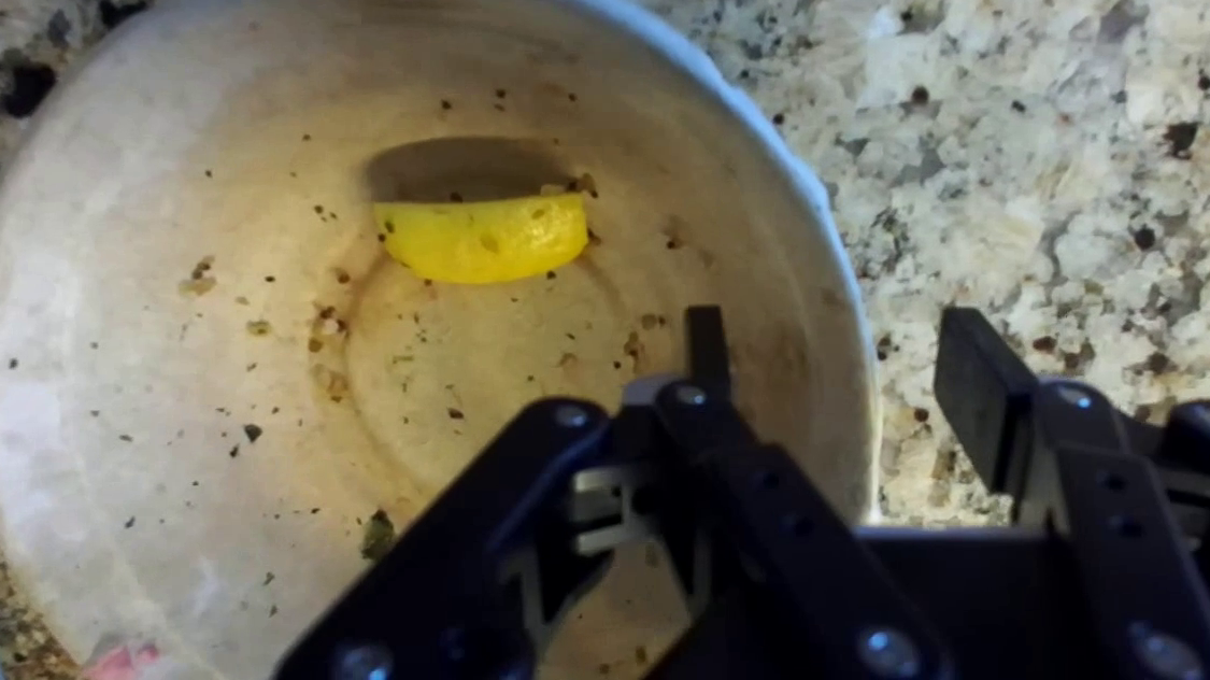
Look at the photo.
The actual distance between the top bowl seen at (260, 391) and the yellow lemon wedge seen at (480, 242) is close to 3.1 inches.
Seen from the camera, the top bowl lies at a depth of 8.7 inches.
The distance from the camera to the yellow lemon wedge comes out to 7.9 inches.
